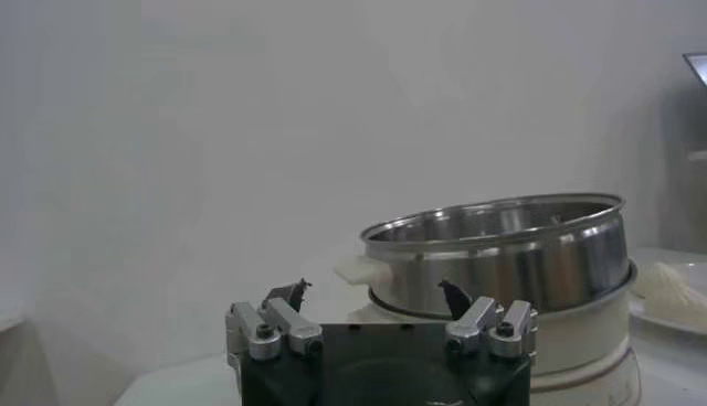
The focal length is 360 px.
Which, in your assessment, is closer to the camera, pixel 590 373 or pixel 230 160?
pixel 590 373

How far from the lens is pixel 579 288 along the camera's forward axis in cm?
30.4

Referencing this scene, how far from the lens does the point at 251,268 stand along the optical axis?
73.2 centimetres

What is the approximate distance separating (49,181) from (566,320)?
0.82m

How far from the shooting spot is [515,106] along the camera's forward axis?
0.79 metres

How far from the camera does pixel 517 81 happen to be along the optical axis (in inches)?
30.92

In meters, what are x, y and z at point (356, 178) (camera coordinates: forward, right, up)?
(0.748, 0.002, 0.054)

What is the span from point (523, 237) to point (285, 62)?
1.872 feet

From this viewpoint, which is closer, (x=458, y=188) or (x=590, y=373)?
(x=590, y=373)

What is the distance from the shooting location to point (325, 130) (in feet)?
2.38

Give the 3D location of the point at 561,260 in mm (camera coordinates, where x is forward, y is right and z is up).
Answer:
(300, 171, -47)

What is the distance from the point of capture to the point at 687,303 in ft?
1.59

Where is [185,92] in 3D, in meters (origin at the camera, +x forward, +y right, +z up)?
(0.674, -0.318, 0.209)

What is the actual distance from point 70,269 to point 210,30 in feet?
1.70

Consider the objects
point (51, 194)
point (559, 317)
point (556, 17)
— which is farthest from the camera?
point (556, 17)

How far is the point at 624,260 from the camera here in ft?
1.12

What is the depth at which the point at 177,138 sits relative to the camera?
68.1 cm

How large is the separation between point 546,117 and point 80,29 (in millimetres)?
933

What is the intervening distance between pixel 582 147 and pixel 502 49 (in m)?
0.30

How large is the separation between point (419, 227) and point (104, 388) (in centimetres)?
68.9

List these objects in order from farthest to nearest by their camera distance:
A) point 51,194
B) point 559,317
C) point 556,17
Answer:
point 556,17, point 51,194, point 559,317

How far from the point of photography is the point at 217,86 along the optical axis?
2.239 feet
